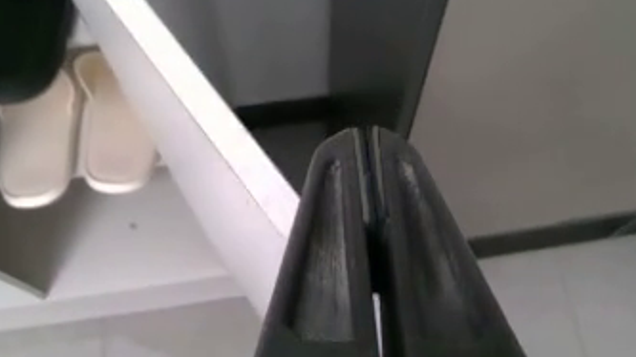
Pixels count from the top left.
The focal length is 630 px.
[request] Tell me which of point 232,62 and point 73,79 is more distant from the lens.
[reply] Point 232,62.
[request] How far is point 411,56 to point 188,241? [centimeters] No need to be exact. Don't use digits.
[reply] Fifty-five centimetres.
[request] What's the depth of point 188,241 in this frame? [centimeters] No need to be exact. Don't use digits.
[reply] Eighty-eight centimetres.
